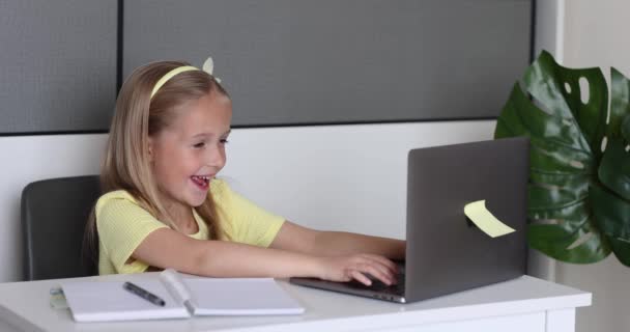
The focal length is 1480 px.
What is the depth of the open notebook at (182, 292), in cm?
211.1
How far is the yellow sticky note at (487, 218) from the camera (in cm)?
226.9
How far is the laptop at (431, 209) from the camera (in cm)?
223.3
